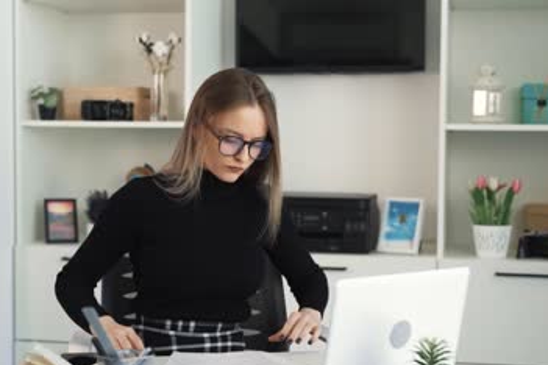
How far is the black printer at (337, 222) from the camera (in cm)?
363.3
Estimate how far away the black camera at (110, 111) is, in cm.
383.4
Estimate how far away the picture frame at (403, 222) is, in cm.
369.5
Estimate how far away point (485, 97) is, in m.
3.654
